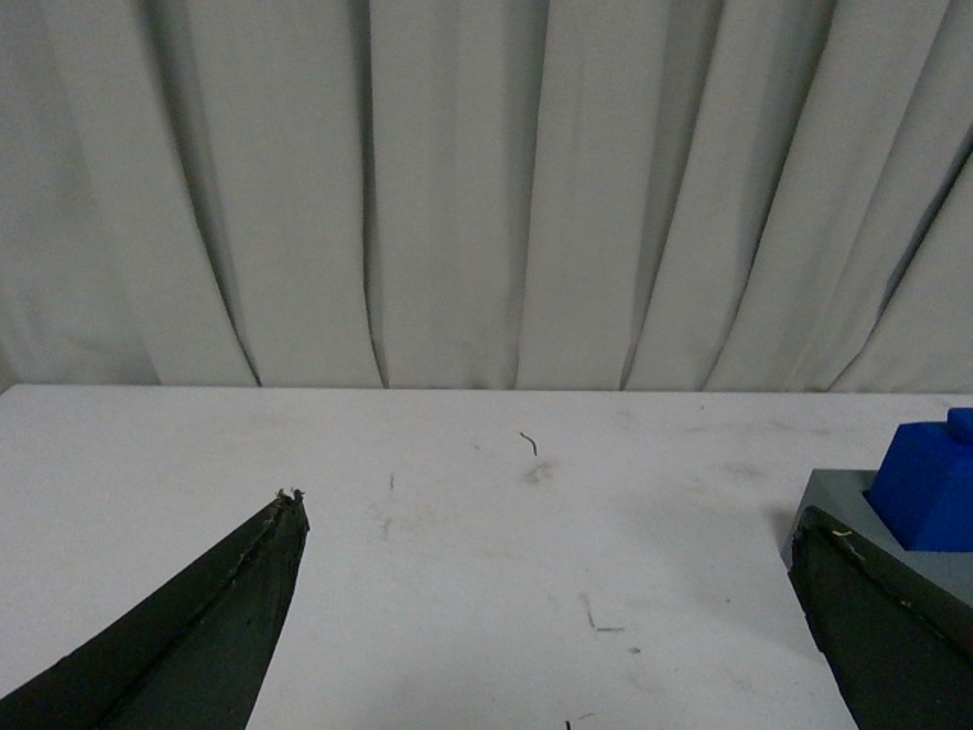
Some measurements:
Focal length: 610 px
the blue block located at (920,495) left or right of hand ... right
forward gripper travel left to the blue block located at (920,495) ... 18.1 centimeters
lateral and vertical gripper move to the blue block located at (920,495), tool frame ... 23.6 centimeters right; 15.9 centimeters down
